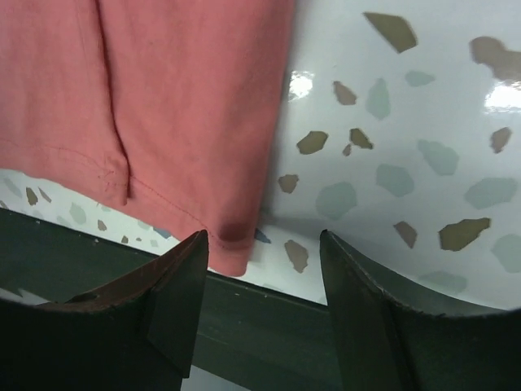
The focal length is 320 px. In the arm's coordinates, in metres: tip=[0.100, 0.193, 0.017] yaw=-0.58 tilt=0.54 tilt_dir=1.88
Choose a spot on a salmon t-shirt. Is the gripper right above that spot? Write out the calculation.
Salmon t-shirt: at (138, 103)
Where the gripper would land: (275, 224)
Error right in the picture ≈ -0.071 m
Error up in the picture ≈ 0.052 m
Picture right, in the arm's axes = (cos(yaw), sin(yaw)) = (cos(-0.58), sin(-0.58)) = (0.836, -0.548)
Picture up, in the arm's axes = (-sin(yaw), cos(yaw)) = (0.548, 0.836)
Move = error right × picture right + error up × picture up = -0.071 × (0.836, -0.548) + 0.052 × (0.548, 0.836) = (-0.031, 0.082) m
Goal = tip + move = (0.100, 0.193) + (-0.031, 0.082) = (0.069, 0.275) m
Distance to move = √((-0.031)² + 0.082²) = 0.088 m
Lined up (within 0.02 m)? 0.088 ≥ 0.02, so no
